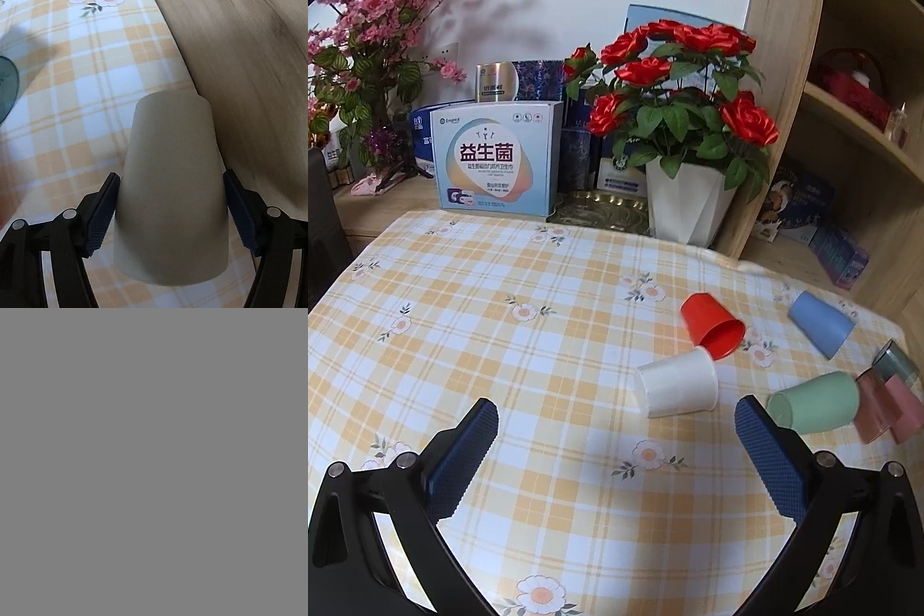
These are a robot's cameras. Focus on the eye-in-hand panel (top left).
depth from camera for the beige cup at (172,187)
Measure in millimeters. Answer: Approximately 83mm.
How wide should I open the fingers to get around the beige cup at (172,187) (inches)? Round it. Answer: Approximately 2in.
